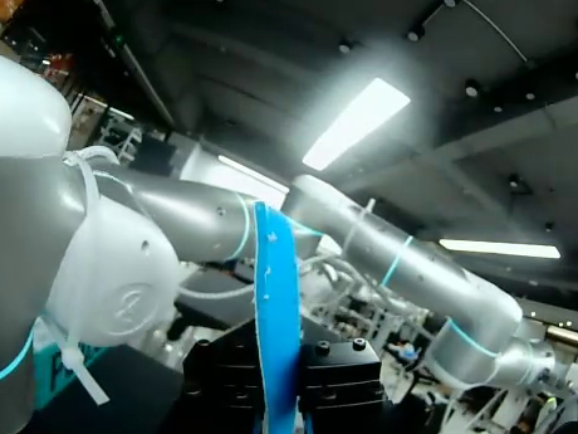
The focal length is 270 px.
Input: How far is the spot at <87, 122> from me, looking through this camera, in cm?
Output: 351.0 cm
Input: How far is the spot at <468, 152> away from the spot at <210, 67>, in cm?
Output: 338.8 cm
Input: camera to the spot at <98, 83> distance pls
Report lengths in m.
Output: 3.258 m
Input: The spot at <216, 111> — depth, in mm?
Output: 4329 mm
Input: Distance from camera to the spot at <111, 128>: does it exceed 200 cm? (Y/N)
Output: Y
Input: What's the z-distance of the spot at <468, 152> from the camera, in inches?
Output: 83.2 in
